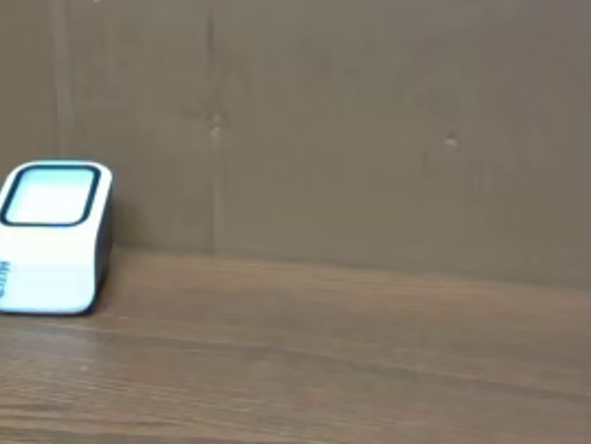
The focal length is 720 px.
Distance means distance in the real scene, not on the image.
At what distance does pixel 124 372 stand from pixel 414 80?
0.315 m

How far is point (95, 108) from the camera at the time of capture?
62.8 centimetres

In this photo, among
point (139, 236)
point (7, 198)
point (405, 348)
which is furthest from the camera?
point (139, 236)

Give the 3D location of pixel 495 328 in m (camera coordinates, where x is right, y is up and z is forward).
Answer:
(0.143, -0.079, 0.540)

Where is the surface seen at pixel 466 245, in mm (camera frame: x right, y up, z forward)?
(139, -21, 618)

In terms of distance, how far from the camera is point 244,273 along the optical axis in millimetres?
615

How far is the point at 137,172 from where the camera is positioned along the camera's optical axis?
0.643 m

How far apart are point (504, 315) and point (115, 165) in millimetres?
354

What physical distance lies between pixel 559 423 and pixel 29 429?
31.1 centimetres

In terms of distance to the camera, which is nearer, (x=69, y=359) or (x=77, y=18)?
(x=69, y=359)

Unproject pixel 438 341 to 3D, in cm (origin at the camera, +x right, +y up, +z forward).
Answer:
(9.9, -8.5, 51.8)

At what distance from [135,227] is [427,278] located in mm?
268

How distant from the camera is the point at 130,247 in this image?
66.0 cm

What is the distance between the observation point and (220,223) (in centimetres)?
64.7

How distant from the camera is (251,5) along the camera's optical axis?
1.903 ft

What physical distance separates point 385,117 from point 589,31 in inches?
5.96

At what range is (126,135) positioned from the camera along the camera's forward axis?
2.076ft

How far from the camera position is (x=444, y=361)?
19.49 inches

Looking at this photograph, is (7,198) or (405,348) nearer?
(405,348)

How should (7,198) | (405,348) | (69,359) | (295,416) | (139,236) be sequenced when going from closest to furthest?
(295,416), (69,359), (405,348), (7,198), (139,236)

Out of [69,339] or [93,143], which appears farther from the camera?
[93,143]

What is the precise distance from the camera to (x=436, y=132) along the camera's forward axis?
23.29 inches

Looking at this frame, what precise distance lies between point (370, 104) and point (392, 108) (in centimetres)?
1.7
